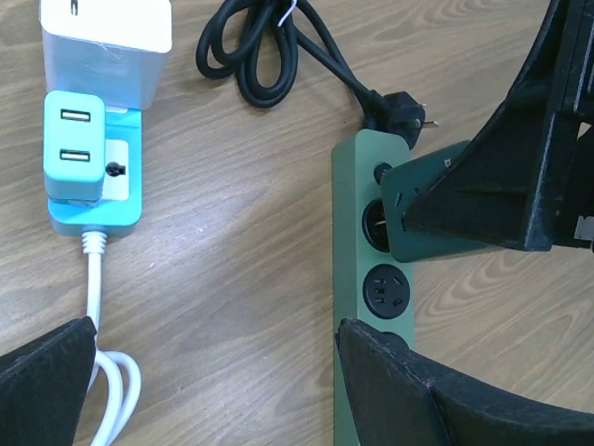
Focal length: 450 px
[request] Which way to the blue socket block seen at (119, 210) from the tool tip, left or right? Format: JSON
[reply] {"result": "left"}
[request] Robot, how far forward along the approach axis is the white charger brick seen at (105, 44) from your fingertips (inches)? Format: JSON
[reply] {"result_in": 5}
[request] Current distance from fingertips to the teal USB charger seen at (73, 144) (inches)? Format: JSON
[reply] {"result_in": 4}
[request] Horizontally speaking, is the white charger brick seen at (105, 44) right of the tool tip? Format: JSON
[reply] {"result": false}
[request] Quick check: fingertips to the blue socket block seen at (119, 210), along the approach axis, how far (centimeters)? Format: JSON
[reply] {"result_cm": 10}
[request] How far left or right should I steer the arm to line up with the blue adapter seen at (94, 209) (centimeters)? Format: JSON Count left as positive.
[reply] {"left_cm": 7}
